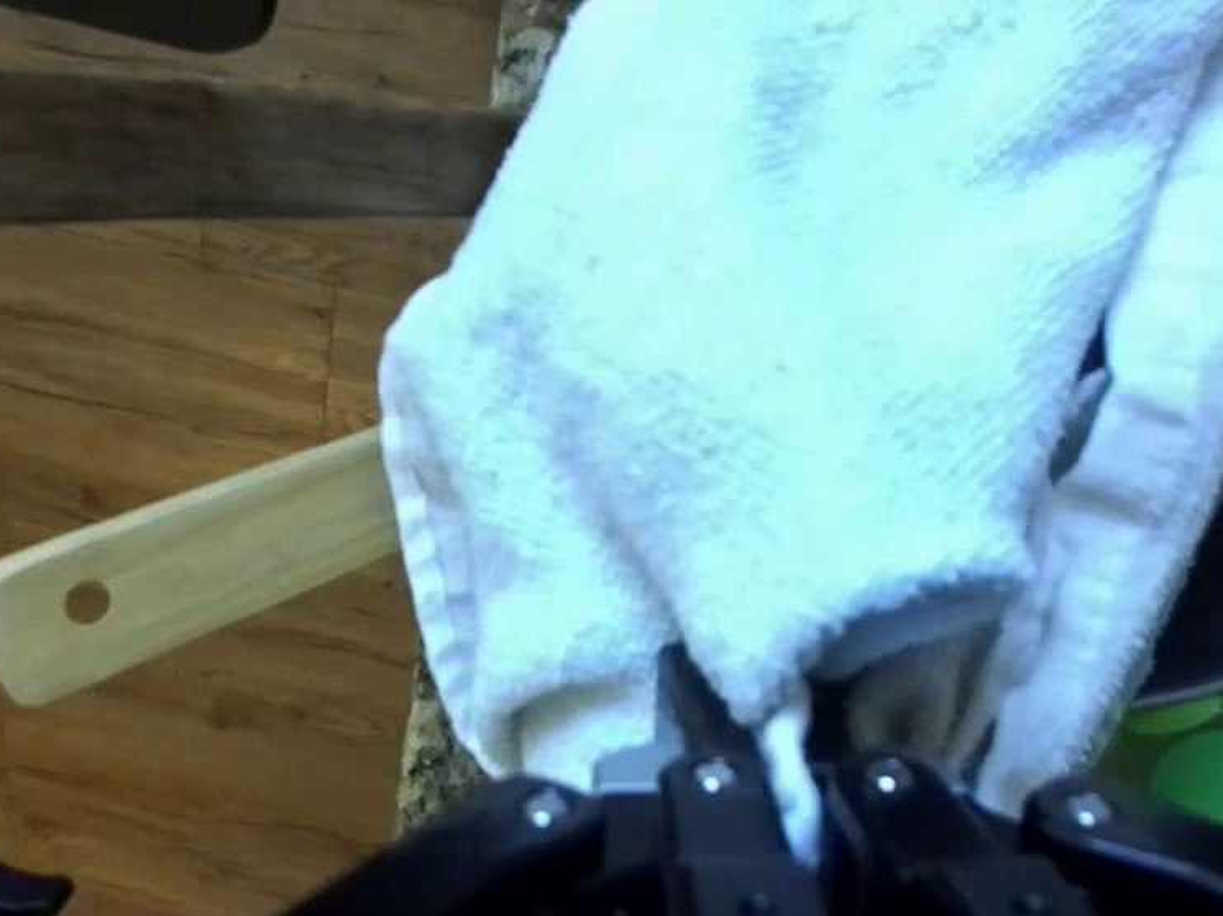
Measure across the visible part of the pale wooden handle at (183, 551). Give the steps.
True size ~ 2.5 cm
Edges: (163, 500), (215, 630)
Apparent size = sqrt((215 - 163)**2 + (630 - 500)**2) = 140 px
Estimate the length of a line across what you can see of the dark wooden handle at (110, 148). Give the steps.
True size ~ 2.2 cm
Edges: (105, 219), (117, 76)
Apparent size = sqrt((117 - 105)**2 + (219 - 76)**2) = 144 px
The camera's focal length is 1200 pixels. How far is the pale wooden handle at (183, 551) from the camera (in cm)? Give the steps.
Distance from the camera = focal length * true size / apparent size = 1200 * 2.5 / 140 = 21.4 cm
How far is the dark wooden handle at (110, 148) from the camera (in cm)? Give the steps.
Distance from the camera = focal length * true size / apparent size = 1200 * 2.2 / 144 = 18.3 cm
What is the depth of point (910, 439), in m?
0.136
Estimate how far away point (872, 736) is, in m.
0.146
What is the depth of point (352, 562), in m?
0.232
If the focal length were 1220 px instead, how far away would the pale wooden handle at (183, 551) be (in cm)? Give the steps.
Distance from the camera = focal length * true size / apparent size = 1220 * 2.5 / 140 = 21.8 cm
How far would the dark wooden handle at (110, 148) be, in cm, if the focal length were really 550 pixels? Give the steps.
Distance from the camera = focal length * true size / apparent size = 550 * 2.2 / 144 = 8.4 cm
